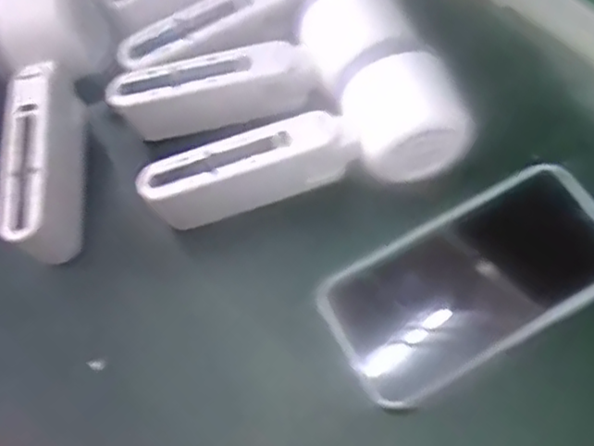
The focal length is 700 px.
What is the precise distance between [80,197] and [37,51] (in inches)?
3.35

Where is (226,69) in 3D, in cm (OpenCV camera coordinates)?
(-3.6, -8.0, 36.9)

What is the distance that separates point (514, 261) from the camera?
55.2 centimetres

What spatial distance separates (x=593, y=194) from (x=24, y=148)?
294 millimetres

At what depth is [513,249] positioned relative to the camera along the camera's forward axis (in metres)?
0.55

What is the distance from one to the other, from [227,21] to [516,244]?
29.7 cm

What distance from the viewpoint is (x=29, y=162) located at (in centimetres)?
35.7

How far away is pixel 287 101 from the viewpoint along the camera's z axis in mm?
384

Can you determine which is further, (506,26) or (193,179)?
(506,26)

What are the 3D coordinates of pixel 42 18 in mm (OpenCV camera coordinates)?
(-135, -108, 384)

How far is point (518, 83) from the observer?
388mm

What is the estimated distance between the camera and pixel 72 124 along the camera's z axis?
0.39 m

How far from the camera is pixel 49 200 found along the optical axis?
0.36 meters

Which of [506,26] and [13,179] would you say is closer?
[13,179]

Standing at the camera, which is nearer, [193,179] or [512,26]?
[193,179]

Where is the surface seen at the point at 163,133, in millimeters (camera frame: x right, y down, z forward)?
(-73, -49, 391)

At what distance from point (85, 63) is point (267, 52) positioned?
11.0cm

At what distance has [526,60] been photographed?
389 millimetres

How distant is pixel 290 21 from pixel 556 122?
160mm

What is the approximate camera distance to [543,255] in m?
0.55

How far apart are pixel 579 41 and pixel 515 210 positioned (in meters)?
0.17
